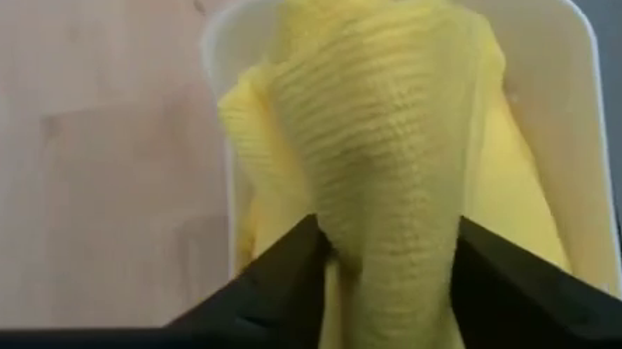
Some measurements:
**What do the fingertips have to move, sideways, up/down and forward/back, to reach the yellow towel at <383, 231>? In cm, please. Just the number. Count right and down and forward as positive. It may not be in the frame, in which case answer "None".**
(-0.3, -1.2, -2.0)

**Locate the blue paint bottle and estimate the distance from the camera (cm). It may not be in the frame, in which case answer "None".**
None

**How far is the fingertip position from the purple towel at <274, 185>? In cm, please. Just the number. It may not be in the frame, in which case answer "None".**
None

